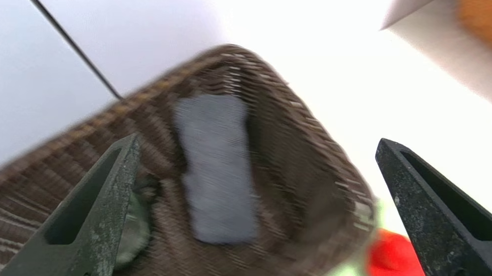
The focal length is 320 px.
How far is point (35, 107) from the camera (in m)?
0.237
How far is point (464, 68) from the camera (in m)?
0.333
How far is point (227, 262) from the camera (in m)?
0.284
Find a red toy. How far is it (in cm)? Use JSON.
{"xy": [394, 270], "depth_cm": 23.9}
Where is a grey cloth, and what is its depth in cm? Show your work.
Location: (209, 114)
Endpoints: (208, 94), (226, 243)
Size in the image = √((226 - 208)² + (243 - 94)²) = 150 px
Physical size ≈ 12.6 cm
Depth = focal length × physical size / size in the image = 320 × 12.6 / 150 = 26.9 cm
